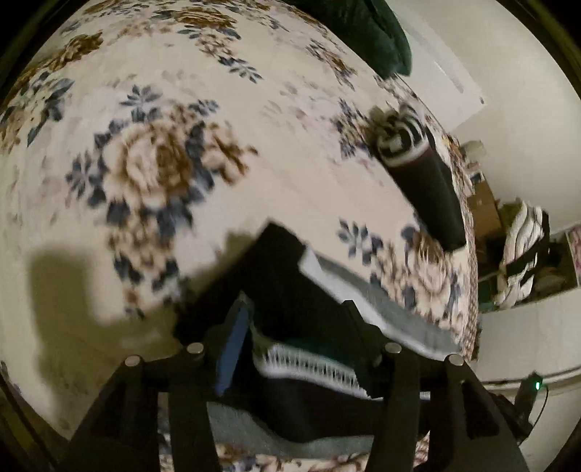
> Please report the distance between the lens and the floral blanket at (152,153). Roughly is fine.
roughly 17 cm
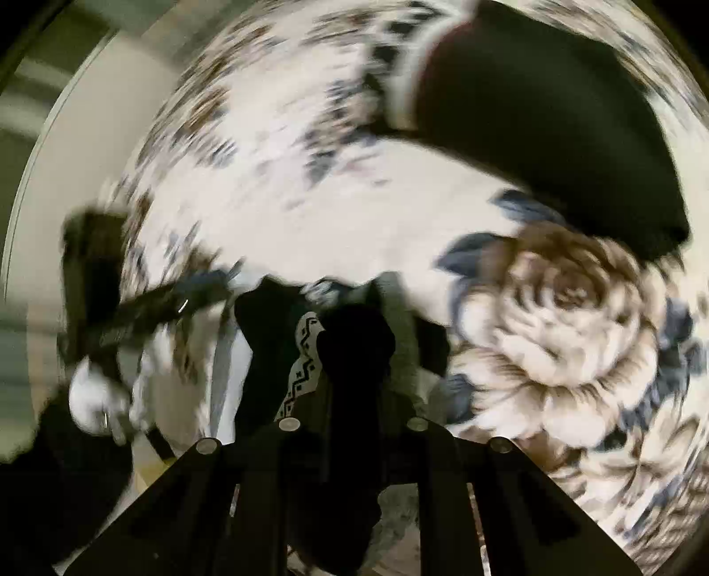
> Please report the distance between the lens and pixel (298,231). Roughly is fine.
roughly 27 cm
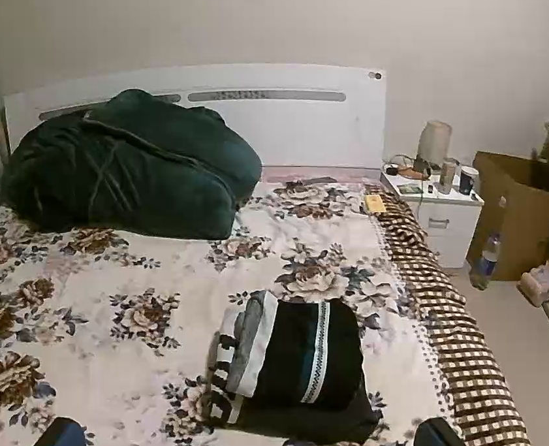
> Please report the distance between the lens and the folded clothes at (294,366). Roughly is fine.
roughly 63 cm
